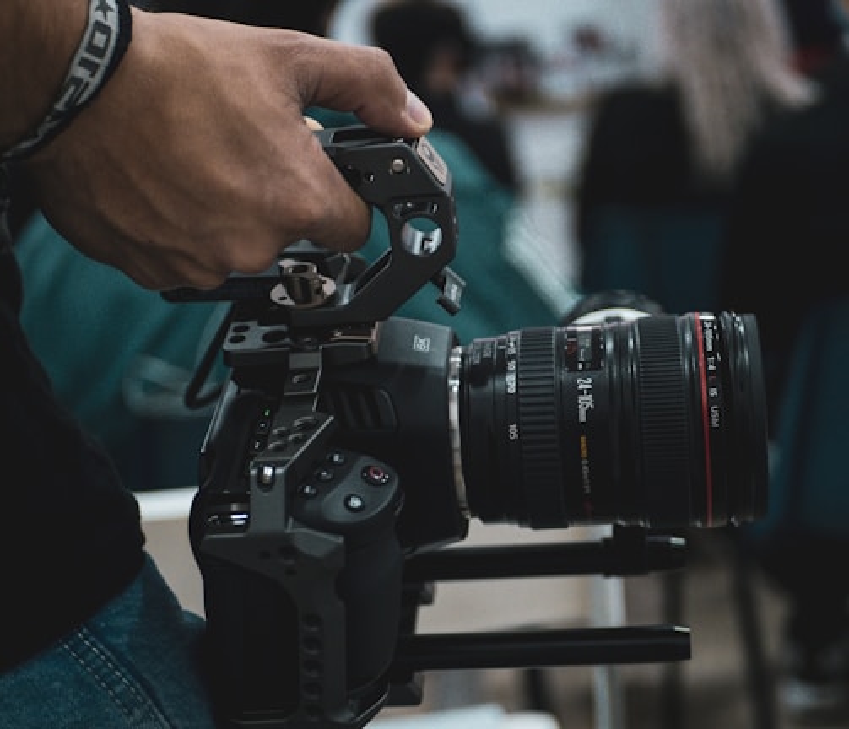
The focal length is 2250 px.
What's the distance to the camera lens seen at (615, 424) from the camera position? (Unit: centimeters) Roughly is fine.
I'd say 81cm.
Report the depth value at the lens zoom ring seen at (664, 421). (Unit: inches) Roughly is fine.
Roughly 32in from the viewpoint.
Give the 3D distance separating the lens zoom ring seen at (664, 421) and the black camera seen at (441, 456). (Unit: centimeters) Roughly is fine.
Straight line: 8cm.
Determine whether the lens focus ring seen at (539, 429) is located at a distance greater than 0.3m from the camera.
yes
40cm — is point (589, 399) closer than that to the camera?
no
